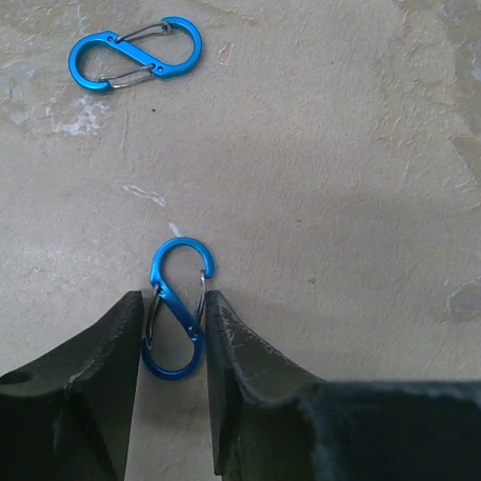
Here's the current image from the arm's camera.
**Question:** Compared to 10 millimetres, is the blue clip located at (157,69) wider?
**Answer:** yes

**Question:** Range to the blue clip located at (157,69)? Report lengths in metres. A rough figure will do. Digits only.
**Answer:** 0.16

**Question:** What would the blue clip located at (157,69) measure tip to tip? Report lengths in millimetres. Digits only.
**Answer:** 51

